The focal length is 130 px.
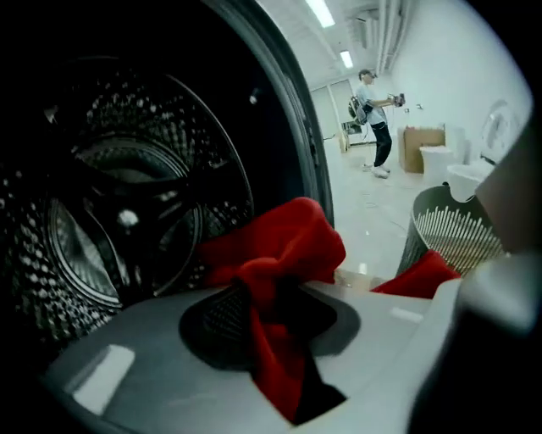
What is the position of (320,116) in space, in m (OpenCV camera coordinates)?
(1.961, -3.841, 4.003)

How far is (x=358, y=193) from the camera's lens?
4.580 ft

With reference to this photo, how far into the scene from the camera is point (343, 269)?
1.489ft

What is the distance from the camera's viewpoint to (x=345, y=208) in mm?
1254

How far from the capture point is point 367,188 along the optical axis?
1.412m

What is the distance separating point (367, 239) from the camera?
842 millimetres

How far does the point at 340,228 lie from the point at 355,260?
36.8 cm

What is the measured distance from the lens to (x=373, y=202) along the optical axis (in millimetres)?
1160

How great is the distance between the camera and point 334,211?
4.209 feet

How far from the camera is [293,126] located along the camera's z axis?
0.360 ft

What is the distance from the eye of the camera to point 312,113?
14.3cm

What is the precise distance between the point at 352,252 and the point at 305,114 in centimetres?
95.4

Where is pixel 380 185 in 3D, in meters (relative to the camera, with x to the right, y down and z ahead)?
(1.477, -0.410, 1.362)

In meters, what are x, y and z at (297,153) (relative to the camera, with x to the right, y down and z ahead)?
(0.029, -0.065, 0.122)
